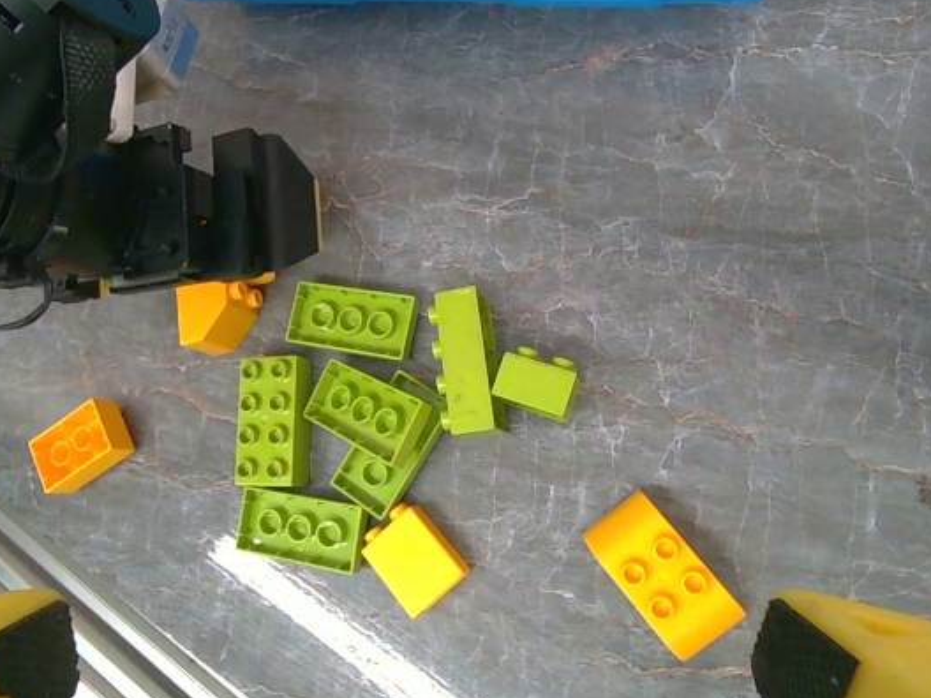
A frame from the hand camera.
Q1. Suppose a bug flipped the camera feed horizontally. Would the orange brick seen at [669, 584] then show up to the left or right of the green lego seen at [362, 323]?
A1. Left

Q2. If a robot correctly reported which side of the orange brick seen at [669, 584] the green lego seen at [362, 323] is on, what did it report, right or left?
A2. Left

